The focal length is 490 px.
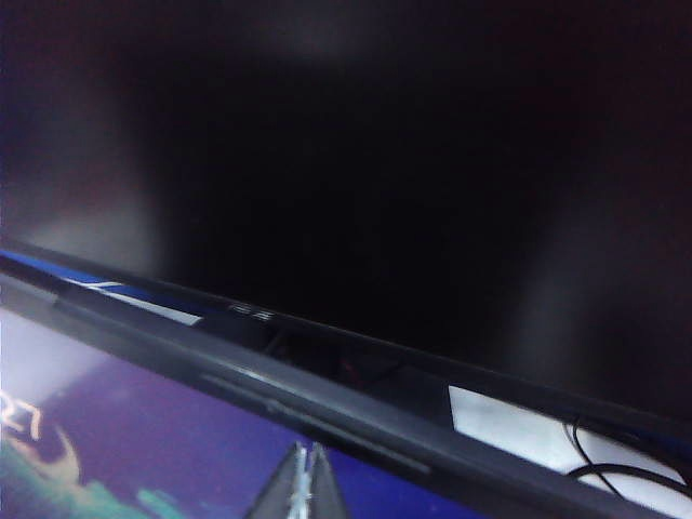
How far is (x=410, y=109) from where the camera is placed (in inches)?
8.11

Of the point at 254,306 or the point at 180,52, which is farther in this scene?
the point at 254,306

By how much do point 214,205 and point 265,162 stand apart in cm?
4.6

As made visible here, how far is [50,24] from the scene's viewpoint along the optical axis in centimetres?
24.7

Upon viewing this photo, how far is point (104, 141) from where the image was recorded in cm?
27.4

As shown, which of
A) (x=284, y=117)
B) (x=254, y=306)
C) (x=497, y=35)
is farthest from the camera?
(x=254, y=306)

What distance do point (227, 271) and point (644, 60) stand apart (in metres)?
0.23

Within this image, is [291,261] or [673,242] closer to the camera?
[673,242]

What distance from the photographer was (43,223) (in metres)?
0.33

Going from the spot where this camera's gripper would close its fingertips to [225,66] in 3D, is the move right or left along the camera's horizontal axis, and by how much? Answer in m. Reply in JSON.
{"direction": "left", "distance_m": 0.049}

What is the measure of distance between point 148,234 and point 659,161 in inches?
10.48

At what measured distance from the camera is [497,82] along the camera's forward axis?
0.19 metres

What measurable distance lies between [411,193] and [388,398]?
0.799 ft

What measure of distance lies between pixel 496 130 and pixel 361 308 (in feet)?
0.39

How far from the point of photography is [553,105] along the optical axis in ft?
0.61

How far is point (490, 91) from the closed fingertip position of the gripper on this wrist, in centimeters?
15.4

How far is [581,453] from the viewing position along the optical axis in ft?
1.28

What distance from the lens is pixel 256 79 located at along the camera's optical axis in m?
0.22

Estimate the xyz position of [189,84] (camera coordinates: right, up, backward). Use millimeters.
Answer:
(-78, 83, -237)

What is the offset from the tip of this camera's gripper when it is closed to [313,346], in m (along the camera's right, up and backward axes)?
(-0.020, -0.029, -0.268)

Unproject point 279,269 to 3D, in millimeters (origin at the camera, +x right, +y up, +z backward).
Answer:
(-41, -7, -278)

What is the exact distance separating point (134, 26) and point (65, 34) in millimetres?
45

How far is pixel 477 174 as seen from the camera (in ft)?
0.69

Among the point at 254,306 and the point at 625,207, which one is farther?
the point at 254,306

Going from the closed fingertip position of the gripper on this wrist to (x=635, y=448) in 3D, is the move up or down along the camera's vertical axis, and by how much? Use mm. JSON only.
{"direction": "down", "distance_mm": 118}

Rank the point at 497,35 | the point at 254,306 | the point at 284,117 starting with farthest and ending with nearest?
the point at 254,306
the point at 284,117
the point at 497,35

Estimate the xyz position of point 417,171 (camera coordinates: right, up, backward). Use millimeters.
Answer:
(29, 39, -219)
